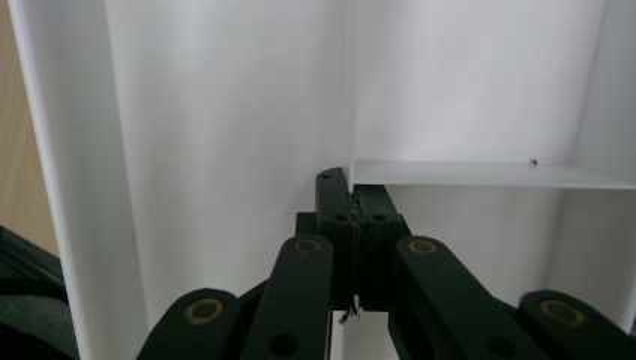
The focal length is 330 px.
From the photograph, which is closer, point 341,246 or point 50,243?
point 341,246

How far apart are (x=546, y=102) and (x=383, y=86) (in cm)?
8.4

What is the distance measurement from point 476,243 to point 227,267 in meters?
0.14

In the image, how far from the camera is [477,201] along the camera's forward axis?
0.17m

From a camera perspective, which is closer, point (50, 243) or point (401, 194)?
point (401, 194)

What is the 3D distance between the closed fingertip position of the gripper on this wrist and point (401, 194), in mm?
66

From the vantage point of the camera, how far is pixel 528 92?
0.16m

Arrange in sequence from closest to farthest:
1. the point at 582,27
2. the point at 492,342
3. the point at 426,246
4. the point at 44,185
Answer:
the point at 492,342
the point at 426,246
the point at 582,27
the point at 44,185

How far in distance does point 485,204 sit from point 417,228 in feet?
0.12

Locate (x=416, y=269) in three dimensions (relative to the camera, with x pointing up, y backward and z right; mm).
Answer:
(-19, -68, 20)

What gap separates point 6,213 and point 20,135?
0.314ft

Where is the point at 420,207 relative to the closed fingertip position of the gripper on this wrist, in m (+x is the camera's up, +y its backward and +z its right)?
(-0.007, -0.059, 0.045)

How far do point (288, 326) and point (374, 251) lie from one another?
36mm

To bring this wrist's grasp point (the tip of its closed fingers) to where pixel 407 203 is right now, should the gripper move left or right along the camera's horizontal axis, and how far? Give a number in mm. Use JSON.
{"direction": "right", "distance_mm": 37}

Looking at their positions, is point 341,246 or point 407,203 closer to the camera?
point 341,246

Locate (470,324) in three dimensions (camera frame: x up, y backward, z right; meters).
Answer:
(-0.023, -0.052, 0.025)

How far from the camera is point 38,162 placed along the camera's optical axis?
362mm

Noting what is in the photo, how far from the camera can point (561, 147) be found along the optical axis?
168 millimetres

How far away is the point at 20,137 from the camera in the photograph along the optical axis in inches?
14.21

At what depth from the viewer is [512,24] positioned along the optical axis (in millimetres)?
154

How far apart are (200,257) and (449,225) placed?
0.14m

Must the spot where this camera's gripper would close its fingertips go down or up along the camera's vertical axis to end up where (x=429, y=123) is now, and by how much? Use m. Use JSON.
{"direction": "up", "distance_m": 0.036}

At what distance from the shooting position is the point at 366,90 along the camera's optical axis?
16.3 cm

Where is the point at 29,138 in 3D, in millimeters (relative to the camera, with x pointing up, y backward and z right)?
(46, -359, -321)

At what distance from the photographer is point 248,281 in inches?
7.39

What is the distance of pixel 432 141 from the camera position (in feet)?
0.55

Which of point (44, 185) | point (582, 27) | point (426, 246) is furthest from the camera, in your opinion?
point (44, 185)
